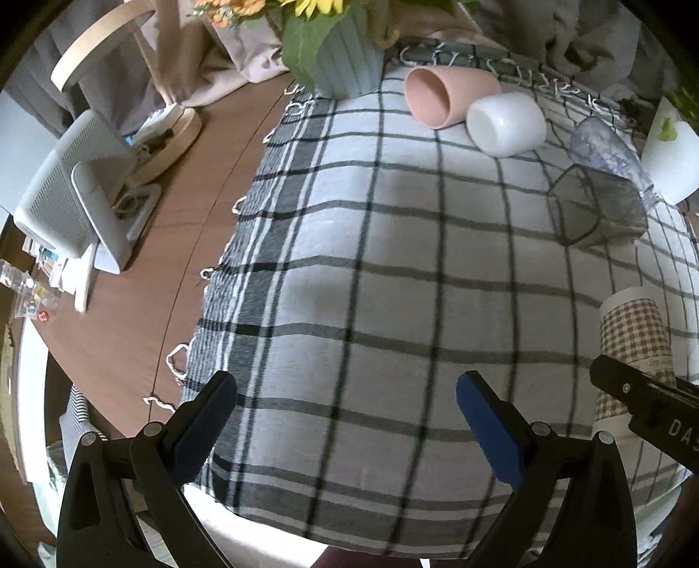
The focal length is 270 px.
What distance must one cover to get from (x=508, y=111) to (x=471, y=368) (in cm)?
22.7

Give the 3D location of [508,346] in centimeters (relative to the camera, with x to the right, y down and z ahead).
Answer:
(11.3, 3.5, 16.1)

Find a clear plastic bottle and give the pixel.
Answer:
[612, 153]

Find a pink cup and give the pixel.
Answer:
(446,94)

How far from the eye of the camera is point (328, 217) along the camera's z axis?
0.218 m

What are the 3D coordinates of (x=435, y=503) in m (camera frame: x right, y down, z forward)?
(0.060, 0.138, 0.133)

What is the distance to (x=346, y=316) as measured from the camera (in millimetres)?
188

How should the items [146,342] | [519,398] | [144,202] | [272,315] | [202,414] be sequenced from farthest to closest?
[144,202] → [146,342] → [272,315] → [519,398] → [202,414]

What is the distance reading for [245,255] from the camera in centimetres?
22.0

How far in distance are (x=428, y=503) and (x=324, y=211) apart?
23.9 centimetres

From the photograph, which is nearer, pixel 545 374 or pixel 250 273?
pixel 545 374

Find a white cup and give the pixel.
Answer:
[507, 125]

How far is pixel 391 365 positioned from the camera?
172mm

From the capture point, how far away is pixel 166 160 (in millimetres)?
304

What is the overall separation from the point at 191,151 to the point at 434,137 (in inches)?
13.83

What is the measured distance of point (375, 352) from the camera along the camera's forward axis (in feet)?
0.579

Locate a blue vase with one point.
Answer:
[345, 61]

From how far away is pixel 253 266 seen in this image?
0.704 feet

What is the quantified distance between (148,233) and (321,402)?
0.997 feet

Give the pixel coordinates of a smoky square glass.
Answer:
(594,210)

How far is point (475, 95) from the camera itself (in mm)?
187

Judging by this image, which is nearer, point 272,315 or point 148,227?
point 272,315
